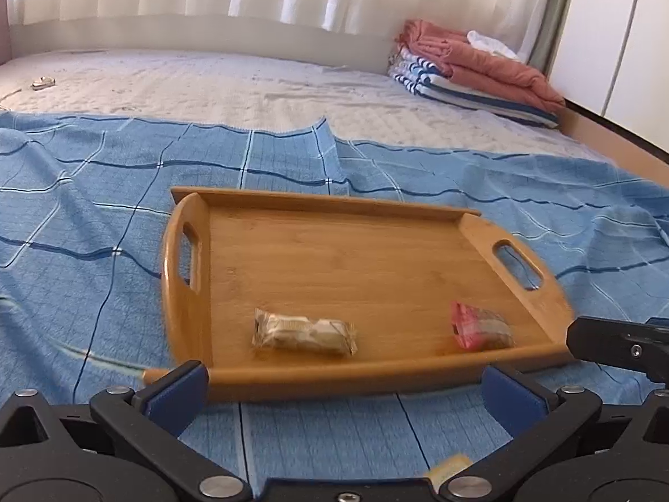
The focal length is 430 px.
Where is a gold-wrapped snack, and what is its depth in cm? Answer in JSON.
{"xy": [304, 333], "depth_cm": 28.3}
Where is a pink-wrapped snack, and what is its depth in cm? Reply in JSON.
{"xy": [481, 333], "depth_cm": 31.2}
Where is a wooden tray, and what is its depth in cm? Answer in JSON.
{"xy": [351, 256], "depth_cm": 40.3}
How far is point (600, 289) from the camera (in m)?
0.457
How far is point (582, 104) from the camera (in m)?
1.263
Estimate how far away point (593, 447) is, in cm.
8.0
